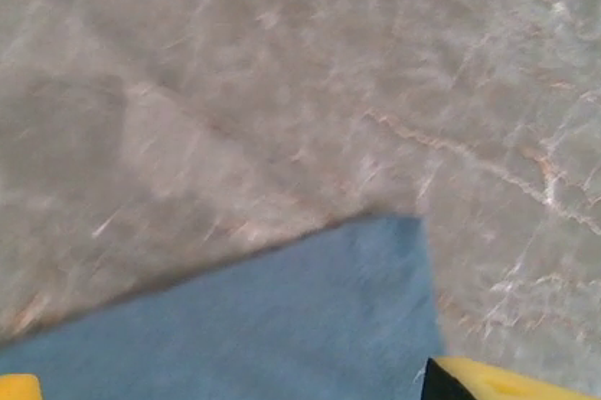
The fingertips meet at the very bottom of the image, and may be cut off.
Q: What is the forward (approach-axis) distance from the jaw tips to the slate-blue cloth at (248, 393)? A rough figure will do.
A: 4 centimetres
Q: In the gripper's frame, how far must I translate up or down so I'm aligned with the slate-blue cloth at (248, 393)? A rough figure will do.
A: 5 centimetres down
